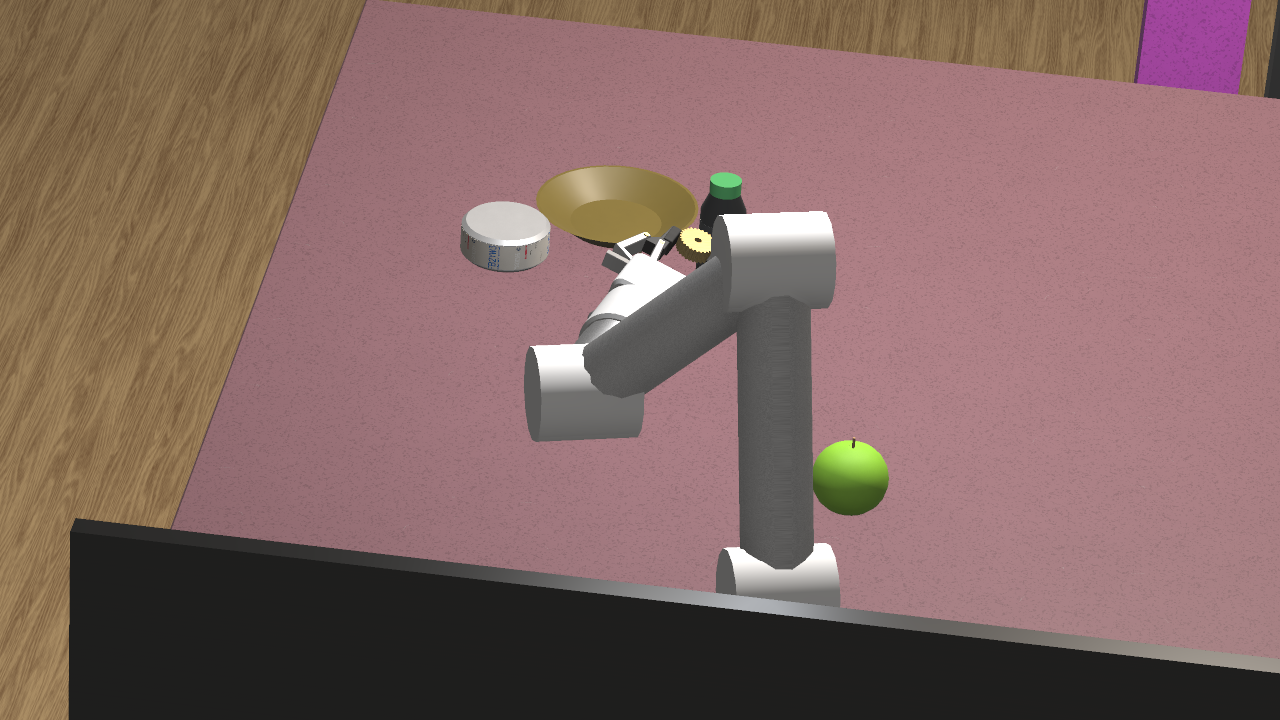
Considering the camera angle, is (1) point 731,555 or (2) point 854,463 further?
(2) point 854,463

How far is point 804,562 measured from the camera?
396.8 cm

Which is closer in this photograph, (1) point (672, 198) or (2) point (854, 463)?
(2) point (854, 463)

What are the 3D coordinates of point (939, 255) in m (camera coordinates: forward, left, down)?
(4.720, -0.290, -0.101)

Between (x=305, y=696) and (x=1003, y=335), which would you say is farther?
(x=1003, y=335)

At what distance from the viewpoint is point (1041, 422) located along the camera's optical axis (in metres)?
4.46

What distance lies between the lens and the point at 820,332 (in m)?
4.58

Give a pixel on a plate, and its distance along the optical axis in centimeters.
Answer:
(615, 203), 475.9 centimeters

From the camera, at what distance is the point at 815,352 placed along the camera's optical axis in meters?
4.54

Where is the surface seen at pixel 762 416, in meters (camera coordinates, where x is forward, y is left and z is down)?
(3.948, -0.099, 0.046)

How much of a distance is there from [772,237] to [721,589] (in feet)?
0.98

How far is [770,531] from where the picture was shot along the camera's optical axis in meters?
3.96

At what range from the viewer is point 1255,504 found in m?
4.36

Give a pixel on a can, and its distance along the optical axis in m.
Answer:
(505, 236), 4.623 m

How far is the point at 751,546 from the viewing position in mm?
3968

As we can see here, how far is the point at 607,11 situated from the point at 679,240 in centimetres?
276.1

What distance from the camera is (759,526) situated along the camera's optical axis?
396.0 cm

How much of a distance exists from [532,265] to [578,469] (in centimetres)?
35.9

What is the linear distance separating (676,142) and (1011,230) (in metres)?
0.36
